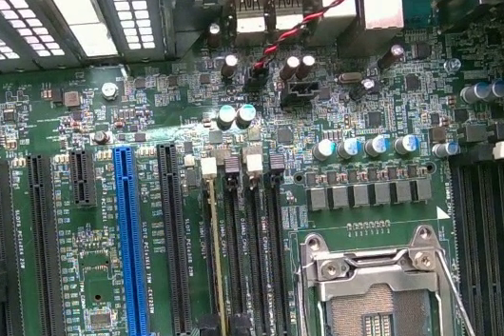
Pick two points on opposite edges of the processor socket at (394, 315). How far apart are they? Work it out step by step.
True size ≈ 7.8 cm
Edge pixels: (299, 322), (453, 311)
Size in the image = √((453 − 299)² + (322 − 311)²) = 154 px
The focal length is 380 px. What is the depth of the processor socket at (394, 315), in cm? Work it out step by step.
Distance from the camera = focal length × true size ÷ size in the image = 380 × 7.8 ÷ 154 = 19.2 cm
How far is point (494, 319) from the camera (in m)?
0.184
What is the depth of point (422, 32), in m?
0.188
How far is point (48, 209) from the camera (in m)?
0.181
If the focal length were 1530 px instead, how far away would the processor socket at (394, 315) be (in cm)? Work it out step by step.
Distance from the camera = focal length × true size ÷ size in the image = 1530 × 7.8 ÷ 154 = 77.5 cm
